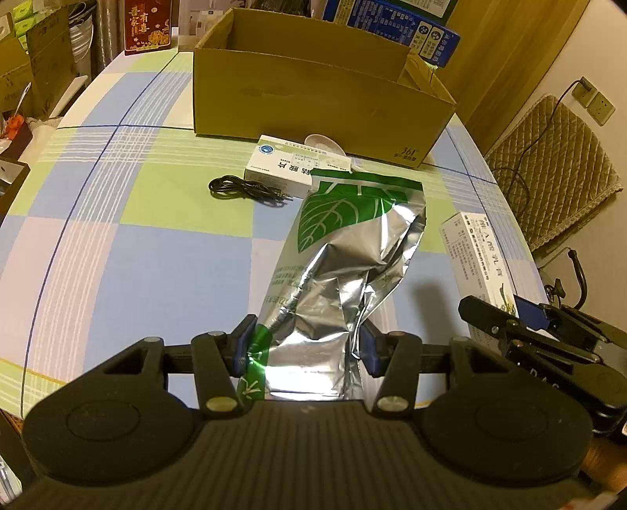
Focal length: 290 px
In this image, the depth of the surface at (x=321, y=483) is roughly 4 cm.
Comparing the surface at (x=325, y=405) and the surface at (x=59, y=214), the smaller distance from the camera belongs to the surface at (x=325, y=405).
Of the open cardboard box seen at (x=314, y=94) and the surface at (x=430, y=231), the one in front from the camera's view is the open cardboard box seen at (x=314, y=94).
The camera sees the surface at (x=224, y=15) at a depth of 32 cm.
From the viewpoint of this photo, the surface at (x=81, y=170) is 28 cm away.
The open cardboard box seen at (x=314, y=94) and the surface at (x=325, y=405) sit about 33 cm from each other.
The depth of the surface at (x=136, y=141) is 33 cm.
